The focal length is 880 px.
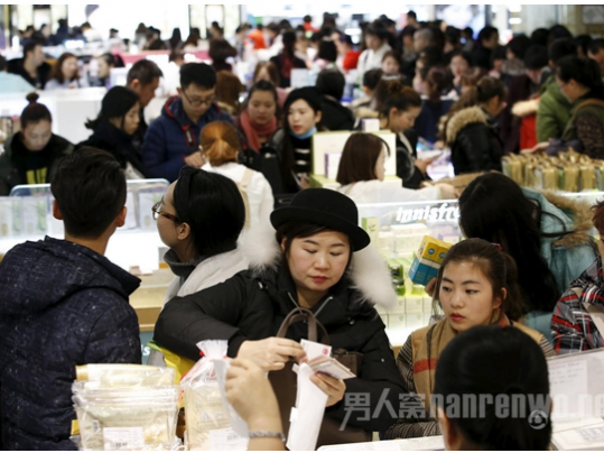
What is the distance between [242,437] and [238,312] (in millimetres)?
478

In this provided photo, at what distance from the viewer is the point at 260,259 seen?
2.83m

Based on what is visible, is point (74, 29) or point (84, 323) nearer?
point (84, 323)

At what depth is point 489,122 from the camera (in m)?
7.01

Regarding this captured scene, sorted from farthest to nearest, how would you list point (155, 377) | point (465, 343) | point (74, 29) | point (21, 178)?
point (74, 29)
point (21, 178)
point (155, 377)
point (465, 343)

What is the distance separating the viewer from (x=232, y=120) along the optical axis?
22.0 feet

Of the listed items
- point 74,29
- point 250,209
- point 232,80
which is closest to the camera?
point 250,209

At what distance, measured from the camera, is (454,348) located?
180 cm

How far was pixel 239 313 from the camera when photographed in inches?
110

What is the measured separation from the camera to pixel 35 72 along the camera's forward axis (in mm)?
12617

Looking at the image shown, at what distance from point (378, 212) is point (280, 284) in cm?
197

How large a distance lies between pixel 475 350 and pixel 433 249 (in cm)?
174

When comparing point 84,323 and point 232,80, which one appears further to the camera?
point 232,80

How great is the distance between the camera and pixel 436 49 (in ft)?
37.6

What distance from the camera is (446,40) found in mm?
14933

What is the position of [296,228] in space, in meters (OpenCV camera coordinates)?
(-0.02, 0.01, 2.78)

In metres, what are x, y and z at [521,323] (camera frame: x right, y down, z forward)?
(0.81, 0.36, 3.26)

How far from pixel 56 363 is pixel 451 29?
1343cm

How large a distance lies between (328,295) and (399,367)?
0.41 meters

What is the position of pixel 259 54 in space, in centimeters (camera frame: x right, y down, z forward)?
(-74, -301, 1544)

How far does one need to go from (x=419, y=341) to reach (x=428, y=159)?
3.87 m

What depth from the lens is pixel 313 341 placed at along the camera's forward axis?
7.45 ft
